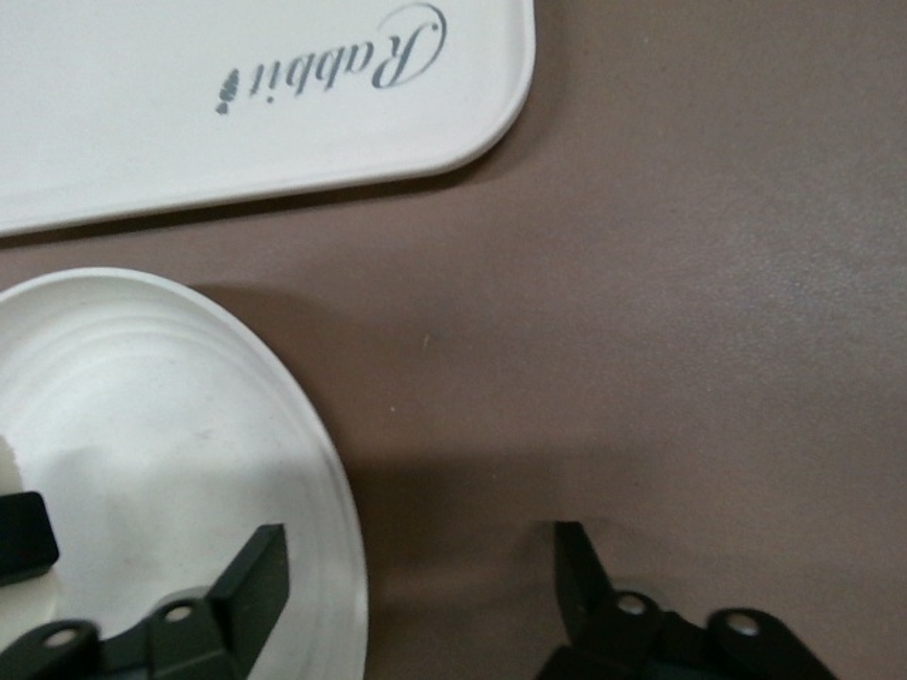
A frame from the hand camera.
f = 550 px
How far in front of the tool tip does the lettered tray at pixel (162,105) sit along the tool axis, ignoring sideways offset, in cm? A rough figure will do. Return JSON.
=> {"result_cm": 6}
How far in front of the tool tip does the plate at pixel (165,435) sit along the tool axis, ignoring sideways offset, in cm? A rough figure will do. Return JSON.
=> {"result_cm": 3}
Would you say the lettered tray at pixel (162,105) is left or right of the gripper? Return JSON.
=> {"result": "left"}
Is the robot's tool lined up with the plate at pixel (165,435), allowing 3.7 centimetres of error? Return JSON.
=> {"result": false}
